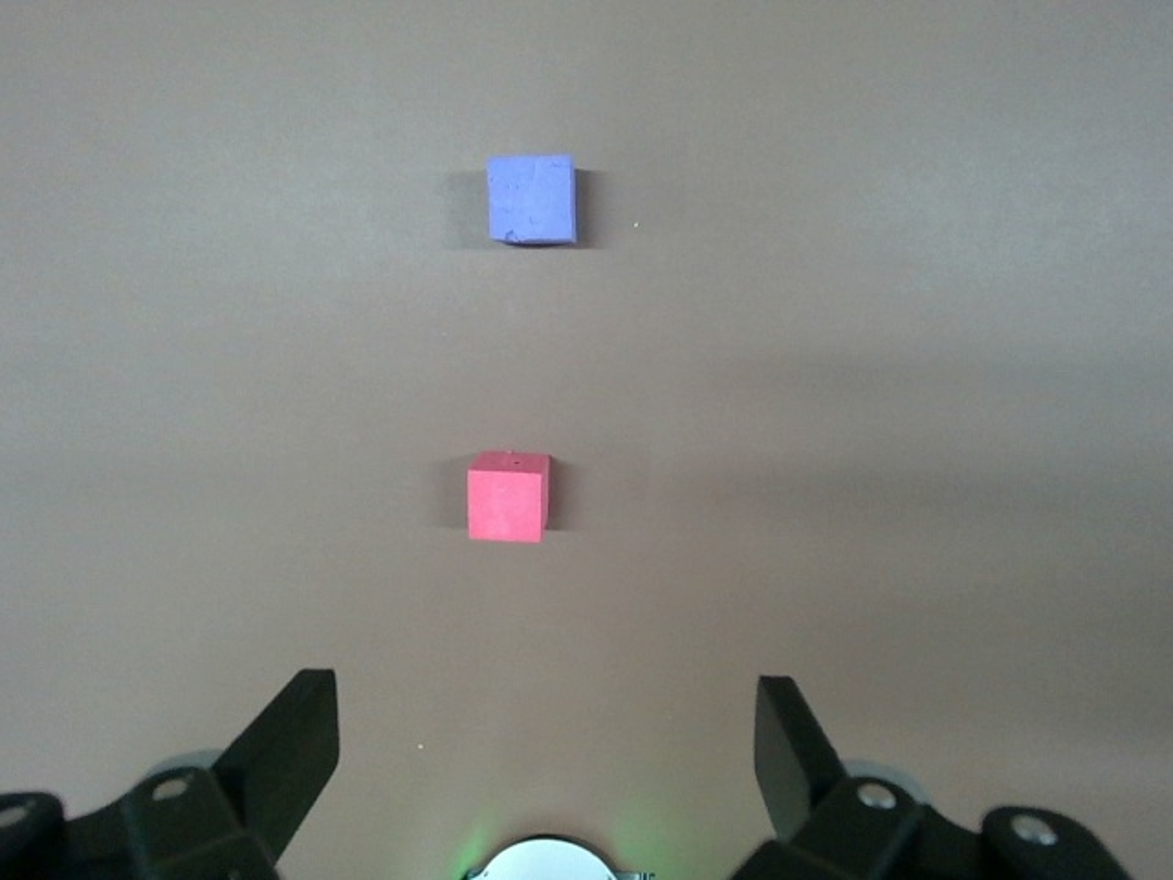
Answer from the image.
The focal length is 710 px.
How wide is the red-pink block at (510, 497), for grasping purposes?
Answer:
0.065 m
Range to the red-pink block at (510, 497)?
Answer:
0.573 m
